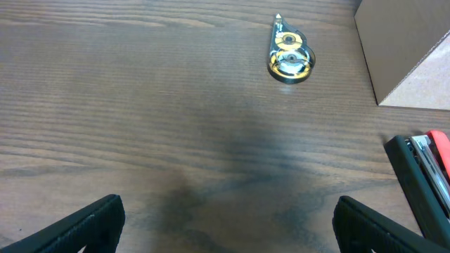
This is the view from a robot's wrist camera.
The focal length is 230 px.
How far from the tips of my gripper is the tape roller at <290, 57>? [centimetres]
18.1 cm away.
